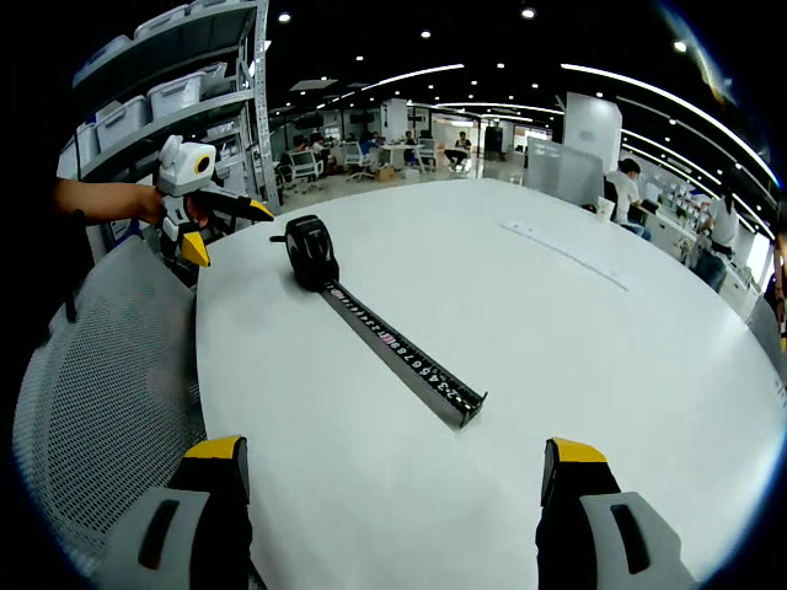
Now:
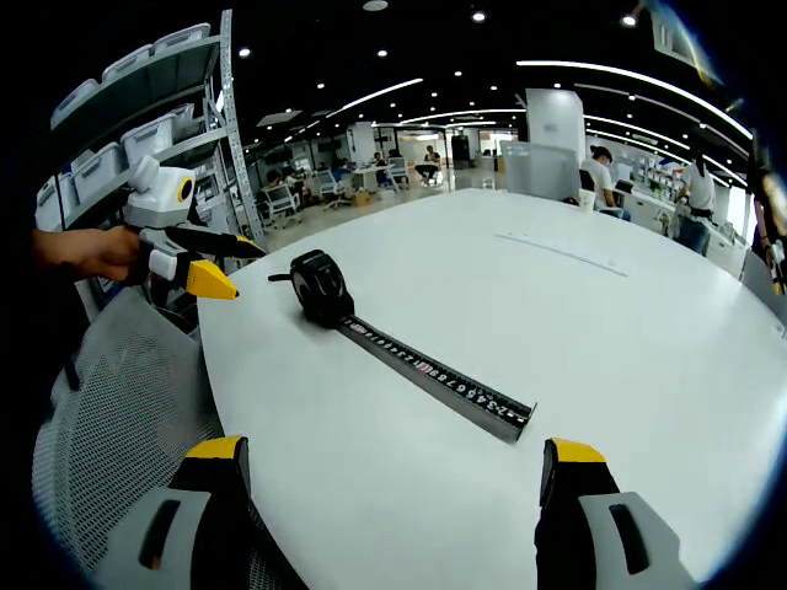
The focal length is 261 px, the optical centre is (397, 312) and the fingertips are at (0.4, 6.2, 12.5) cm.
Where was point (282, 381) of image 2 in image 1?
[258, 335]
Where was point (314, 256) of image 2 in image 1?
[307, 220]
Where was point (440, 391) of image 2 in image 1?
[398, 365]
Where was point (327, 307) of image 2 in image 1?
[312, 271]
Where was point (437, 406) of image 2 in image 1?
[392, 379]
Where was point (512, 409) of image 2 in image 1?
[462, 394]
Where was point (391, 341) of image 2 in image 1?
[364, 309]
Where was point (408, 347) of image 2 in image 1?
[378, 317]
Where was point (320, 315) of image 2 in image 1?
[304, 277]
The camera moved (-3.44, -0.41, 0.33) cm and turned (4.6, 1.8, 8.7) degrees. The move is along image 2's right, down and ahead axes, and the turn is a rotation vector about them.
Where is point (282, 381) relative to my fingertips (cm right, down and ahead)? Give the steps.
In image 1: (258, 335)
Lens distortion: too large to triangulate
Estimated depth: about 24.2 cm
Right of the camera: about -11.9 cm
Down from the camera: about 7.1 cm
Offset = (right, down, depth) - fingertips = (-11.9, 7.1, 24.2) - (0.4, 6.2, 12.5) = (-12.3, 0.9, 11.7) cm
Between the fingers? no
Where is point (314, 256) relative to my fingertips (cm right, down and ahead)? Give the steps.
In image 1: (307, 220)
Lens distortion: too large to triangulate
Estimated depth: about 29.7 cm
Right of the camera: about -10.1 cm
Down from the camera: about -6.7 cm
Offset = (right, down, depth) - fingertips = (-10.1, -6.7, 29.7) - (0.4, 6.2, 12.5) = (-10.5, -12.9, 17.2) cm
Between the fingers? no
